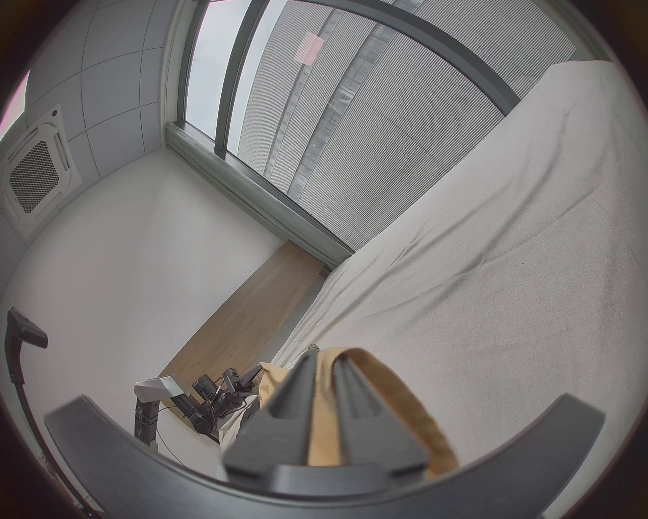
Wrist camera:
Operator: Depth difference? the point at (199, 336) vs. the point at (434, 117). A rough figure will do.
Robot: That's about 25 cm.
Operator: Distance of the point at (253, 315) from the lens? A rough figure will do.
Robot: Approximately 109 cm.
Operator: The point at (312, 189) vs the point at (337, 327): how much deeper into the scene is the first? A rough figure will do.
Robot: Depth difference is 69 cm.
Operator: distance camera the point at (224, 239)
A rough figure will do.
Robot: About 133 cm from the camera.
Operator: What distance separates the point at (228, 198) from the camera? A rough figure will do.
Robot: Close to 152 cm.
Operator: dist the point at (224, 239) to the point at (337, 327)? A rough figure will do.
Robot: 122 cm or so.
